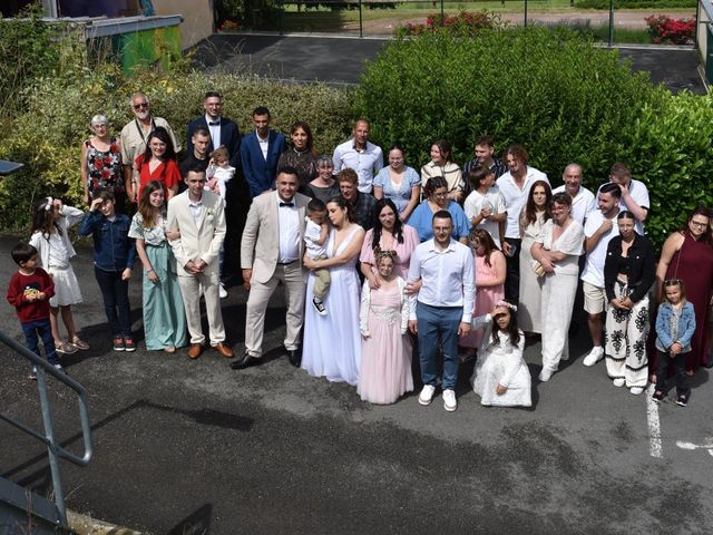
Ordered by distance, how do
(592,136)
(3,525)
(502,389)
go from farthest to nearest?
(592,136)
(502,389)
(3,525)

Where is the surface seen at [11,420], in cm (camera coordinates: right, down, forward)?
(-200, 89, 533)

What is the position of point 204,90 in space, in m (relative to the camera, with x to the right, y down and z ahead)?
(-2.07, -2.40, 12.48)

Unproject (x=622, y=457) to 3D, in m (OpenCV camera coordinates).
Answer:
(2.09, 1.50, 7.24)

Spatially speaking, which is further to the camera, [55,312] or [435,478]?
[55,312]

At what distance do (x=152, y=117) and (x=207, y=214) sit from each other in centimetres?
255

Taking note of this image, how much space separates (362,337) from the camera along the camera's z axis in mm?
8312

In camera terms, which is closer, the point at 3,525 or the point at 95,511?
the point at 3,525

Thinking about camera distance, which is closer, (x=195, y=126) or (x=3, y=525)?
(x=3, y=525)

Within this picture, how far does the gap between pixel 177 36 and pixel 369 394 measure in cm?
1378

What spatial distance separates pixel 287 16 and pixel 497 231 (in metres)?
23.2

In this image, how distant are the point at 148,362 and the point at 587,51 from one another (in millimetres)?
6744

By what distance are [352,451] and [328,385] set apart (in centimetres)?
125

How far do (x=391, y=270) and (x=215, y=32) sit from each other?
75.0 feet

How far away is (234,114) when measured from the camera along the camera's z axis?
39.0 feet

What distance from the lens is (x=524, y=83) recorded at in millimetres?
10539

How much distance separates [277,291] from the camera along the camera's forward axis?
1077 cm

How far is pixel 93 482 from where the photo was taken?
704 centimetres

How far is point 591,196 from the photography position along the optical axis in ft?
29.1

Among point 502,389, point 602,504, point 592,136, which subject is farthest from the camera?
point 592,136

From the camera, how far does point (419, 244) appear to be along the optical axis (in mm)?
8008

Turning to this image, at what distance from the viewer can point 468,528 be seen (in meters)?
6.40

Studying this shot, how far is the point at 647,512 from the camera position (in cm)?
656
